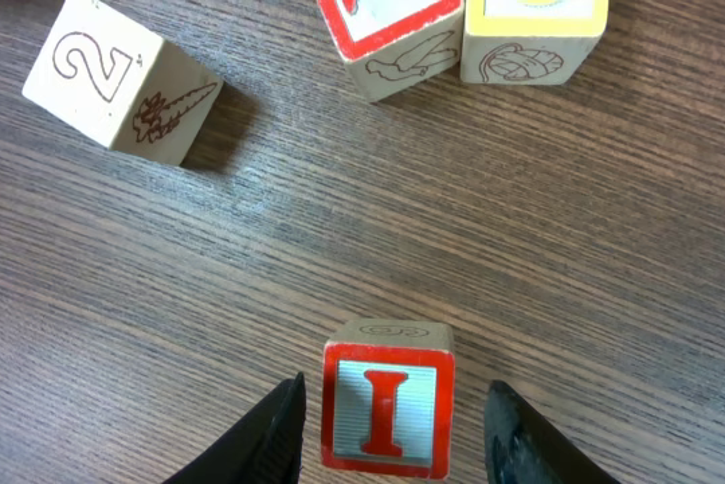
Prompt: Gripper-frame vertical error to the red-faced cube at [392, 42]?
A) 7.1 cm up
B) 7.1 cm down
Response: A

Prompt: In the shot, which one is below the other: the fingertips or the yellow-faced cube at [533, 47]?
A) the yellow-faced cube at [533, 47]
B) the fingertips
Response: B

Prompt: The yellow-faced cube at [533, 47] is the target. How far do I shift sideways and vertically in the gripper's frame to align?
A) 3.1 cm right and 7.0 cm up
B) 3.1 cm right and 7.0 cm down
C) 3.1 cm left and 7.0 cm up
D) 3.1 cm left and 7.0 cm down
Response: A

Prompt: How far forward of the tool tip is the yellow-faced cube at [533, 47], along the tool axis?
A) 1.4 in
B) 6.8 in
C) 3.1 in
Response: A

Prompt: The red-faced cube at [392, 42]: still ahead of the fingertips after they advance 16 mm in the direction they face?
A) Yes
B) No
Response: A

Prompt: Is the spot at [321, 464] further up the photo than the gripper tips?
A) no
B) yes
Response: A

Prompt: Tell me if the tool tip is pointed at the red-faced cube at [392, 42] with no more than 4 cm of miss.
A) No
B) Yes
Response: A

